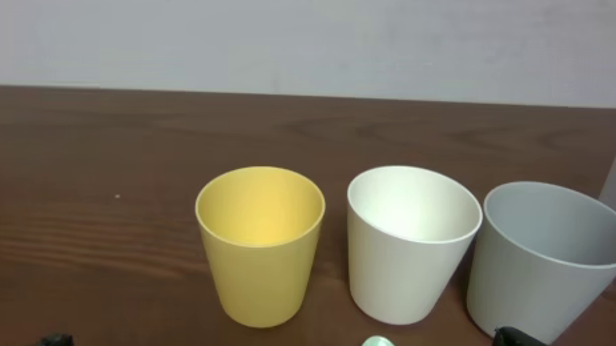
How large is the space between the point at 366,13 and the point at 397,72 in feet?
0.280

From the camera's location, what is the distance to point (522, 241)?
29.6 cm

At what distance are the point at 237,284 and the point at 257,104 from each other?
1.183 ft

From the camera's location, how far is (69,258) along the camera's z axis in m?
0.317

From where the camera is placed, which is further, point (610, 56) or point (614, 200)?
point (610, 56)

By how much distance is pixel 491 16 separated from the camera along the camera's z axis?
1.764 feet

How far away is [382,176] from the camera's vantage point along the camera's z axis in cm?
29.0

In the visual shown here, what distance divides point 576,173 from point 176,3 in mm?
487

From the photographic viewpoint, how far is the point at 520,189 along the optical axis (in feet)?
0.921

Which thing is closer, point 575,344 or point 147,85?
point 575,344

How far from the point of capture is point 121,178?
412 mm

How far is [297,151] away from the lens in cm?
47.3

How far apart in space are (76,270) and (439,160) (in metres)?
0.362

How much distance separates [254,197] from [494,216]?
0.153m

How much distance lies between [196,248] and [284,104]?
0.940ft

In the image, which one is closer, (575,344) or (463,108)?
(575,344)

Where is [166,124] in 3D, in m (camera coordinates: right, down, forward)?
(-0.170, -0.058, 0.512)

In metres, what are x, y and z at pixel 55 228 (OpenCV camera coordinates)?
(-0.214, 0.046, 0.346)

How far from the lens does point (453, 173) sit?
1.468ft

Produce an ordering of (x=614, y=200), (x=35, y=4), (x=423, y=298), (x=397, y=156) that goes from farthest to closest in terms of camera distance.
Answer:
(x=35, y=4) → (x=397, y=156) → (x=614, y=200) → (x=423, y=298)

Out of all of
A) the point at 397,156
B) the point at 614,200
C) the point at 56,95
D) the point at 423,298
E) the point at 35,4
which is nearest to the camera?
the point at 423,298

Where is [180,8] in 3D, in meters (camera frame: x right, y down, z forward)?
(-0.159, -0.203, 0.535)

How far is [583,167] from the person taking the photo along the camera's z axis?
0.472m
